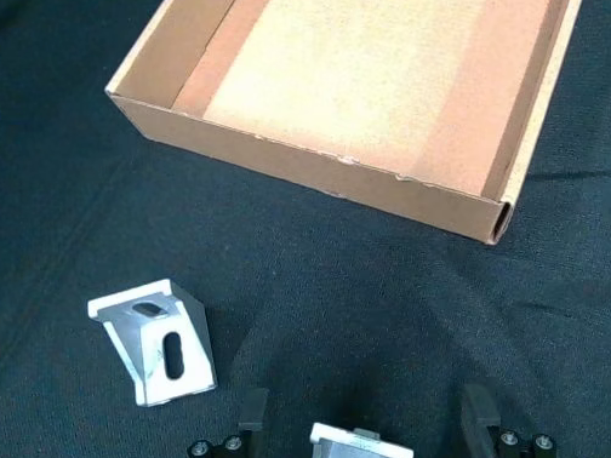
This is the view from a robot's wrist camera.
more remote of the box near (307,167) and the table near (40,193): table
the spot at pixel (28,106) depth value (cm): 30
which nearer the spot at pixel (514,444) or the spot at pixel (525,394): spot at pixel (514,444)
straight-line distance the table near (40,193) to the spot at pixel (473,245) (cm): 23
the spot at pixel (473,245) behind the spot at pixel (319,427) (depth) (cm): 6
